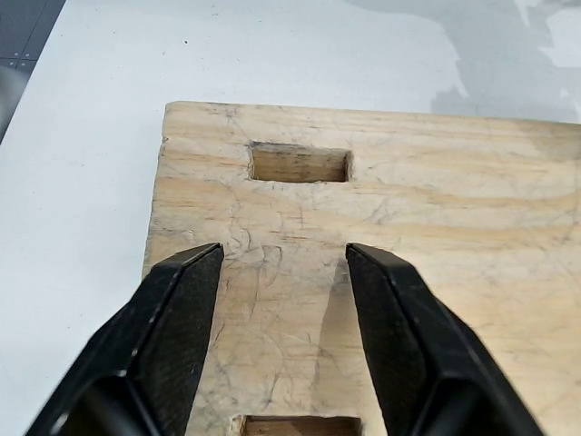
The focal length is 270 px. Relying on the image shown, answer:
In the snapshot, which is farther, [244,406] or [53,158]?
[53,158]

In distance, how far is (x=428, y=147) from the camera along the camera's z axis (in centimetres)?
11.6

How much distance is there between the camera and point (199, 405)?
0.09 meters

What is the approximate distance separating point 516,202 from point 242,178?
0.360 ft

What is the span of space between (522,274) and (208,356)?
0.12 metres

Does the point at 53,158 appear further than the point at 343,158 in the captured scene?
Yes

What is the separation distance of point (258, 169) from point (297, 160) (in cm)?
1.8

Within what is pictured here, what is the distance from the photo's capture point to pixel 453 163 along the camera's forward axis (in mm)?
114

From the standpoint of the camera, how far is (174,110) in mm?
119

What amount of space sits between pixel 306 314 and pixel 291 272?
0.052 ft

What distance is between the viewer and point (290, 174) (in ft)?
0.42

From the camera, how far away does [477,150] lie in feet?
0.38

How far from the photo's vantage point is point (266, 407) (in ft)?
0.29

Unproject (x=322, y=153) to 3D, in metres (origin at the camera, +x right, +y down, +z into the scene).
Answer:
(0.015, -0.035, 0.117)

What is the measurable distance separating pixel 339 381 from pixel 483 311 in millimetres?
57

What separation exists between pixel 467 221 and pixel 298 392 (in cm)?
8.9

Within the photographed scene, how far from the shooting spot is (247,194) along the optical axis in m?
0.11

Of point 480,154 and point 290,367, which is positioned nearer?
point 290,367

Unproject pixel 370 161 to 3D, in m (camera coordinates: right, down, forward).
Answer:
(0.035, -0.031, 0.114)

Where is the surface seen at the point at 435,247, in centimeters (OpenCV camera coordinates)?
(5.6, 0.5, 10.5)

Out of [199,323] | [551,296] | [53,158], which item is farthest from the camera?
[53,158]

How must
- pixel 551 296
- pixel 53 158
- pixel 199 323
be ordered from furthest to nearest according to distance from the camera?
pixel 53 158 > pixel 551 296 > pixel 199 323

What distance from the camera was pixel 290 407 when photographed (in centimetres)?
8.8
